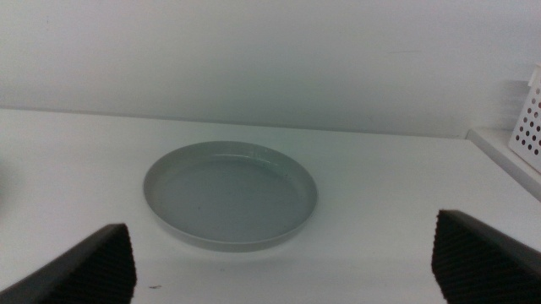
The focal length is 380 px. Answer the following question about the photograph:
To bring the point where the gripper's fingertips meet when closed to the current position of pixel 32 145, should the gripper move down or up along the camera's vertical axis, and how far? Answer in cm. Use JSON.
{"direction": "up", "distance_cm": 4.2}

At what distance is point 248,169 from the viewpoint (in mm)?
481

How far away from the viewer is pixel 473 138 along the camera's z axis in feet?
2.19

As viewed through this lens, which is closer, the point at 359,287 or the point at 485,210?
the point at 359,287

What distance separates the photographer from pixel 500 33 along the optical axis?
1.977 feet

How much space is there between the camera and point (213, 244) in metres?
0.35

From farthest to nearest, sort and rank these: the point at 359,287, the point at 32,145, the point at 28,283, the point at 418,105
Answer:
the point at 418,105 > the point at 32,145 > the point at 359,287 > the point at 28,283

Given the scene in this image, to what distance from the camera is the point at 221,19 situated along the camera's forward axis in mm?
559

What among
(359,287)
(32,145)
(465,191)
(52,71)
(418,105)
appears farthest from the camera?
(418,105)

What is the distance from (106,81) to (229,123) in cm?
20.1

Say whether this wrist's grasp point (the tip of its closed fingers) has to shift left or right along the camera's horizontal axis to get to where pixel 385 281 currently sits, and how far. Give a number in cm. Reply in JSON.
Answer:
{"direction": "right", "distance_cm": 10.3}

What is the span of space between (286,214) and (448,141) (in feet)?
1.22

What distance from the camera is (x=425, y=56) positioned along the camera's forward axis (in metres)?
0.61

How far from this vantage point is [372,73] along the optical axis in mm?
622

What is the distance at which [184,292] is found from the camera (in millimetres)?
310

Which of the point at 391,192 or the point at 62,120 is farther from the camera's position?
the point at 62,120

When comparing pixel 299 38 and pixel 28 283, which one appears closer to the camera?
pixel 28 283

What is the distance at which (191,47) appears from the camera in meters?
0.58

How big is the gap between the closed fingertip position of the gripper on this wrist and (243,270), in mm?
232

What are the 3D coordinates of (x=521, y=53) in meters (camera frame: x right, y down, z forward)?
(0.420, -0.164, 0.624)

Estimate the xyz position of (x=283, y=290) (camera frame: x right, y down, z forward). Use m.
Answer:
(0.016, 0.116, 0.325)

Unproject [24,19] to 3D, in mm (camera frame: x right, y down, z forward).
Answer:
(-336, -188, 535)

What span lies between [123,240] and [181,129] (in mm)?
453

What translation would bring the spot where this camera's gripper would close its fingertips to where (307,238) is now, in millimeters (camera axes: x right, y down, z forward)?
(35, 53, 265)

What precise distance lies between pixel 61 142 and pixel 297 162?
29.6 cm

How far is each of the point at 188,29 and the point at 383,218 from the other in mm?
377
